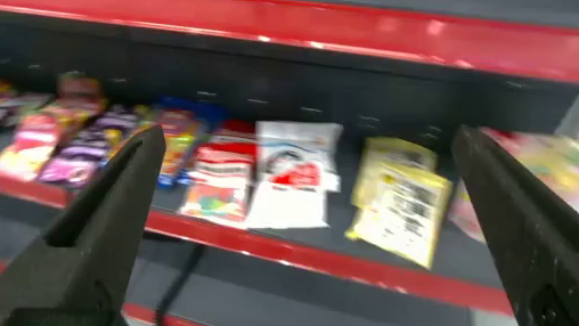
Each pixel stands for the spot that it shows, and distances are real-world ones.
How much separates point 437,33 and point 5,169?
2.808ft

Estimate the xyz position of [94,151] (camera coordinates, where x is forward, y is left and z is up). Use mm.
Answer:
(784, 412, 25)

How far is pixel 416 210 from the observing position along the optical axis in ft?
2.22

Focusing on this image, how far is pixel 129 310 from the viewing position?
0.99 meters

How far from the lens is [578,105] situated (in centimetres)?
68.7

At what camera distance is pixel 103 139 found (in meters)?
0.81

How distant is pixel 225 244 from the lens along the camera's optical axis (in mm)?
688

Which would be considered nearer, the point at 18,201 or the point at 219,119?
the point at 219,119

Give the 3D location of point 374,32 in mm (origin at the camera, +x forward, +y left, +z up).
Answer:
(344, -79, 120)

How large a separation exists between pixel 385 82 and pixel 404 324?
619mm

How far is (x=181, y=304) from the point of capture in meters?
0.99

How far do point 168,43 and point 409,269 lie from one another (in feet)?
2.11

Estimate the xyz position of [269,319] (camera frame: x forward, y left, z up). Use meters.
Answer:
(0.968, 0.049, -0.400)

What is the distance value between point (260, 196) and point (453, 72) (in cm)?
42.0

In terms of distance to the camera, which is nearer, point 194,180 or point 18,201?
point 194,180

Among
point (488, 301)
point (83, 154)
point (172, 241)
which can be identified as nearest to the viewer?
point (488, 301)

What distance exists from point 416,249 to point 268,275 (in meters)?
0.52

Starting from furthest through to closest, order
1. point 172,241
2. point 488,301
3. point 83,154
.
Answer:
point 172,241 → point 83,154 → point 488,301

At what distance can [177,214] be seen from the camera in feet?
2.28

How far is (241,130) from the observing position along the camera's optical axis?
841 mm

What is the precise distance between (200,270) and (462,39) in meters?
0.91

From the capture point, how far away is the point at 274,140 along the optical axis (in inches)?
29.33

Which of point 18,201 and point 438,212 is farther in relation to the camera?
point 18,201
